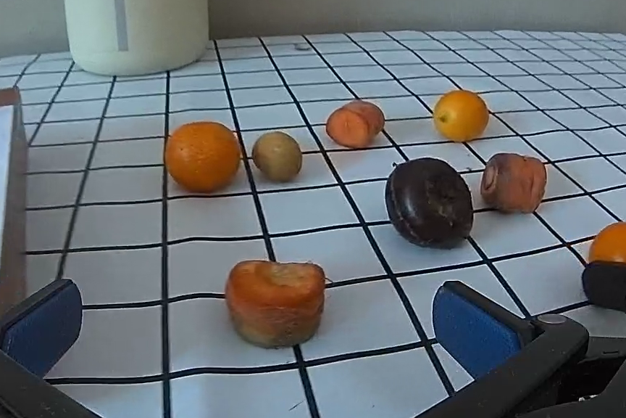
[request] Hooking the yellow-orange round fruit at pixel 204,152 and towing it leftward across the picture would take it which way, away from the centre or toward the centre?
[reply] Away from the centre.
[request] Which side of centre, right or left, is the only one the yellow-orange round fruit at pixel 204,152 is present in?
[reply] Left.
